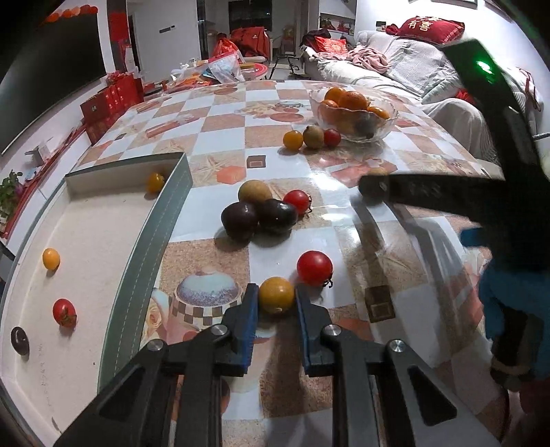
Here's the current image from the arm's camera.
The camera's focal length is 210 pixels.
The camera sees the tan round fruit @ (255, 192) at a depth of 0.16 m.
From the viewpoint, the surface at (174, 138) is farther than the smaller red tomato @ (296, 202) by approximately 0.10 m.
The camera is separated from the yellow tomato @ (277, 294) by 0.11 m.
A string stretched from the tray @ (144, 275) to the yellow tomato @ (277, 294) would measure 0.09 m.
Seen from the camera, the surface at (197, 110) lies at a depth of 0.32 m.
